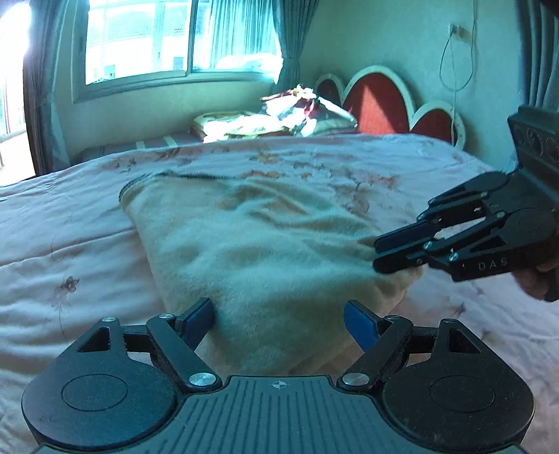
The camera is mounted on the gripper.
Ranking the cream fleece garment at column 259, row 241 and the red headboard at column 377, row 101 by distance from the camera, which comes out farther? The red headboard
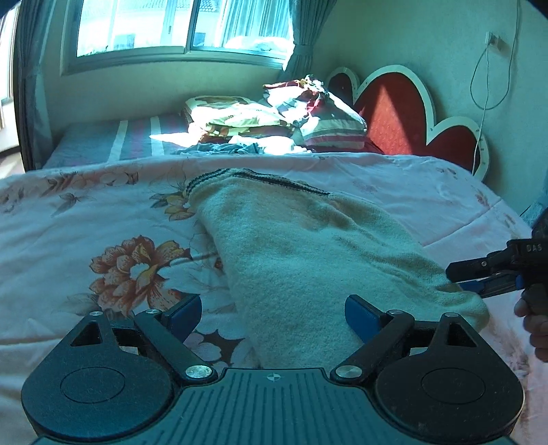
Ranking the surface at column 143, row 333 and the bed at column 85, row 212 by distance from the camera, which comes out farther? The bed at column 85, row 212
